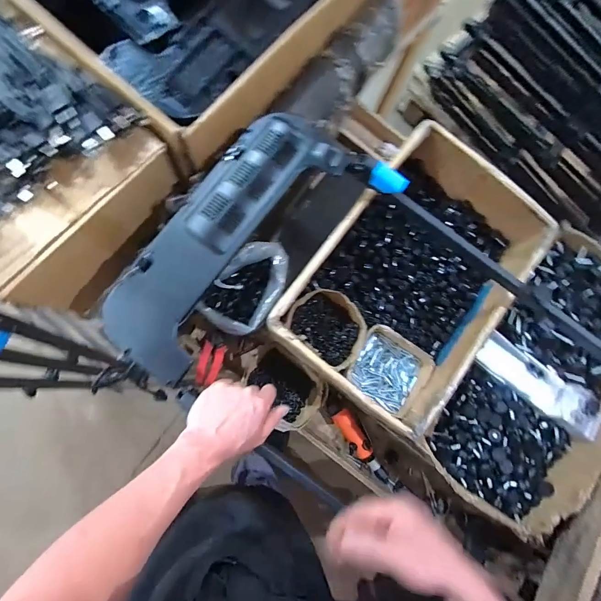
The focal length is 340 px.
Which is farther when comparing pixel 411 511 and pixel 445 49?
pixel 445 49

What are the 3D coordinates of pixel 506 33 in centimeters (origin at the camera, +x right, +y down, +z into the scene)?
(76.4, -98.8, 126.9)

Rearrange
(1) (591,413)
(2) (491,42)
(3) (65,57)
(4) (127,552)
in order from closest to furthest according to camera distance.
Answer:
(4) (127,552)
(3) (65,57)
(1) (591,413)
(2) (491,42)

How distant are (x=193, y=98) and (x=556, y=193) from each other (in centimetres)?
153.8

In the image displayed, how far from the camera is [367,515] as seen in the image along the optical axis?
0.416m

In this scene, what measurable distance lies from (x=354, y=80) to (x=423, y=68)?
45.01 inches

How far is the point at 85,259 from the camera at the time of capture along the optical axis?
621 mm

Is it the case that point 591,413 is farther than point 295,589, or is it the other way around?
point 591,413

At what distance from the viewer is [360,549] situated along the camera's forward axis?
408 mm

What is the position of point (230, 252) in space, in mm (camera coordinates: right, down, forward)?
(-113, -78, 552)

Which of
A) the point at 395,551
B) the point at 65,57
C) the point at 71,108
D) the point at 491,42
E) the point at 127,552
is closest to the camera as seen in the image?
the point at 127,552

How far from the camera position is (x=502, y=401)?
2.388ft

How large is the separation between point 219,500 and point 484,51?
181.6cm

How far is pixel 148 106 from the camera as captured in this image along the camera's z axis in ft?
1.738

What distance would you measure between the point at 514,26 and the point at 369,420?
1.478 m

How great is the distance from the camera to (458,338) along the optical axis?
726 millimetres

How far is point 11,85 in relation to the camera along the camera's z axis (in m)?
0.489

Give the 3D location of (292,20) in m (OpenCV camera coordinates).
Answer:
(-0.014, -0.486, 0.596)

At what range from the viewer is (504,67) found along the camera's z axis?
4.478 feet

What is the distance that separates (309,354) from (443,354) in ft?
1.018

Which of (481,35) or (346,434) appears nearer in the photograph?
(346,434)

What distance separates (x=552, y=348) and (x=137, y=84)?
967 millimetres

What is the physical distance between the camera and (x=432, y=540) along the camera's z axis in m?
0.386
